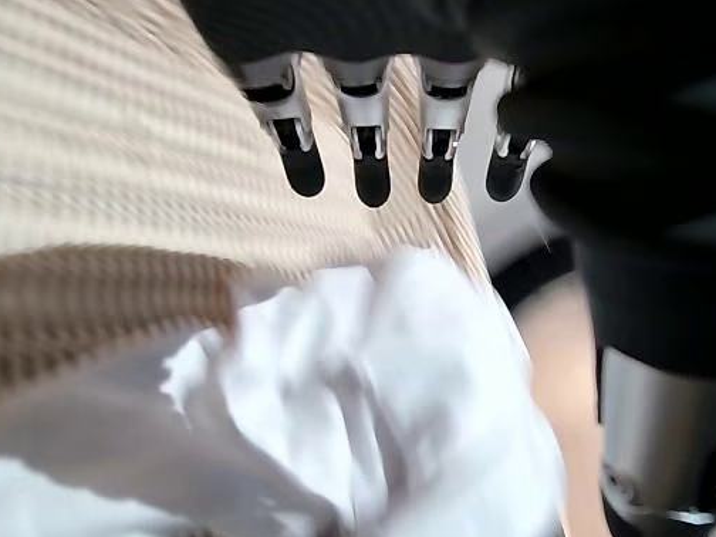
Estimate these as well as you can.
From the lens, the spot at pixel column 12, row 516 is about 10.8 centimetres away.
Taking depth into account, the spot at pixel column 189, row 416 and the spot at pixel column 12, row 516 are 4.8 centimetres apart.
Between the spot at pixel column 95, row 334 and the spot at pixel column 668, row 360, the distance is 15.7 centimetres.
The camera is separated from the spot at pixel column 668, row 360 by 5.8 centimetres.
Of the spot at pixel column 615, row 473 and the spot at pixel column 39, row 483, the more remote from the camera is the spot at pixel column 39, row 483.
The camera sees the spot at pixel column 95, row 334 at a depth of 14.8 centimetres.
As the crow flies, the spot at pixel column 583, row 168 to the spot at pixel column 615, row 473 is 5.5 centimetres.
